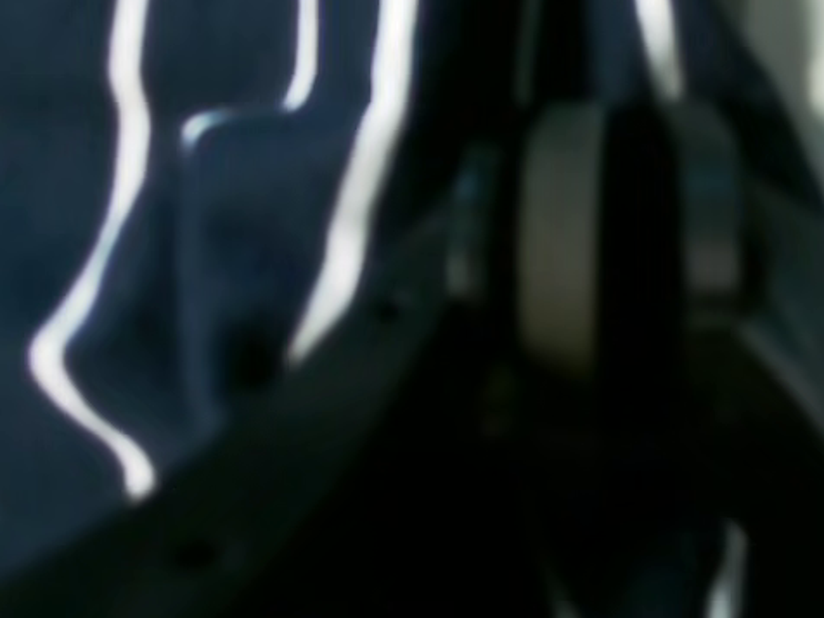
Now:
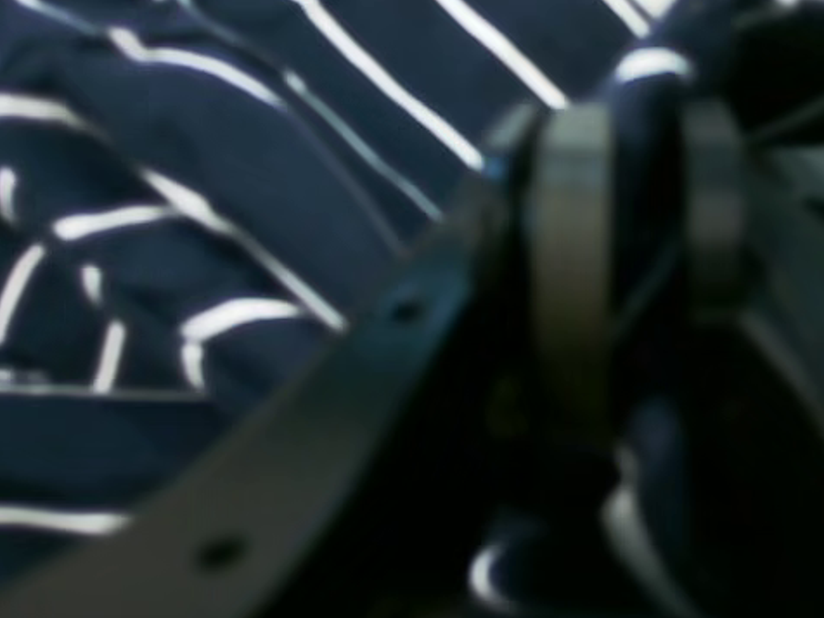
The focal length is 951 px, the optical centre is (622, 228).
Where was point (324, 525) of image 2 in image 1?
on the gripper
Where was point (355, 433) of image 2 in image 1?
on the gripper
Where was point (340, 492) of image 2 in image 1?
on the gripper
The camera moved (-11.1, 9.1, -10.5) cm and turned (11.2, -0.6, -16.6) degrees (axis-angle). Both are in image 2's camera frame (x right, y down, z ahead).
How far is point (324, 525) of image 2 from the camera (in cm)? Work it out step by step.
In image 1: it moves with the camera, so can't triangulate
Depth: about 6.0 cm
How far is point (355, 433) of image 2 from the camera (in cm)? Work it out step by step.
In image 1: it moves with the camera, so can't triangulate
Depth: about 6.8 cm
